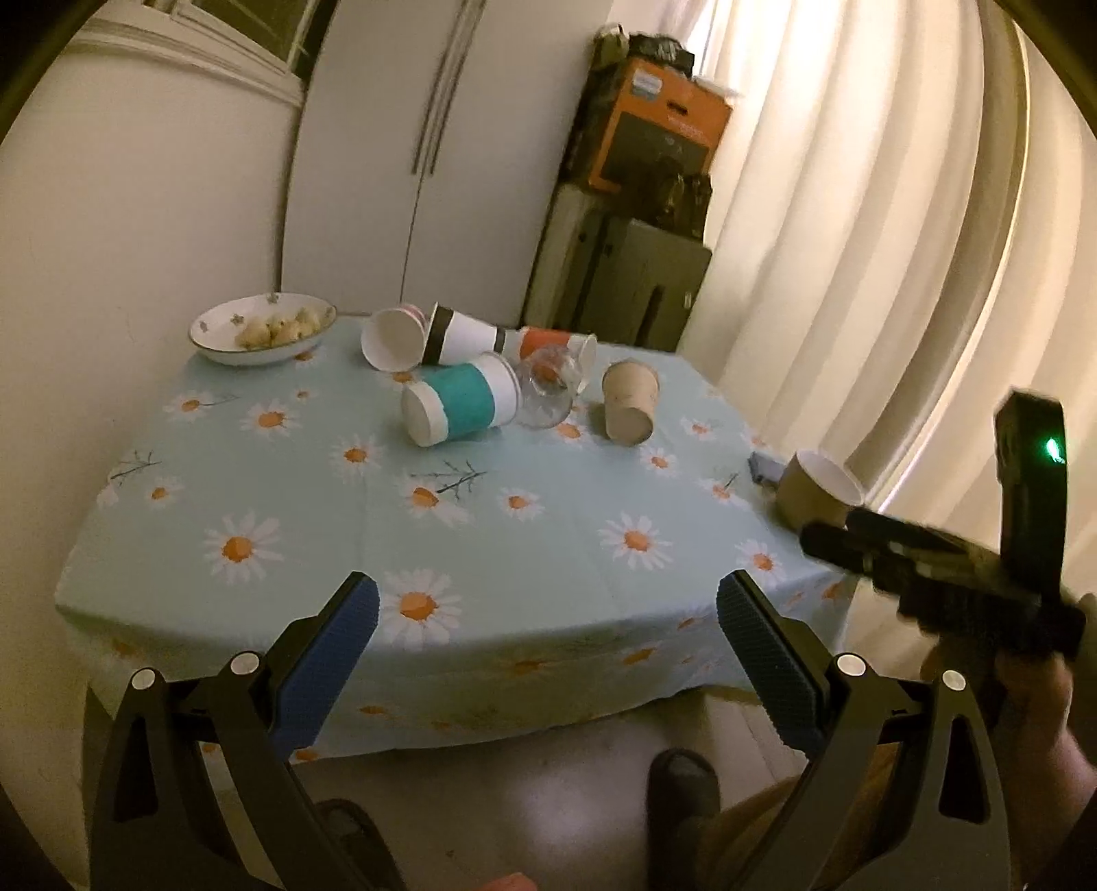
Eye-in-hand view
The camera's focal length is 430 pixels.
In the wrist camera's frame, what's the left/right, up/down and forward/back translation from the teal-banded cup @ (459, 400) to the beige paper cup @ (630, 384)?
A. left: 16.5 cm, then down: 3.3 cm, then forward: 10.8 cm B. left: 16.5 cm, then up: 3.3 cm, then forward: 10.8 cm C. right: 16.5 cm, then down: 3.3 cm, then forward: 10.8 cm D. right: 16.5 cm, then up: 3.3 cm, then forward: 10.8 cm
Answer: D. right: 16.5 cm, then up: 3.3 cm, then forward: 10.8 cm
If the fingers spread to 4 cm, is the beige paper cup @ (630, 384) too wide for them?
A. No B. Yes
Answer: B. Yes
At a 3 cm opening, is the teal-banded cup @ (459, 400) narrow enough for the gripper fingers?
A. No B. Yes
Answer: A. No
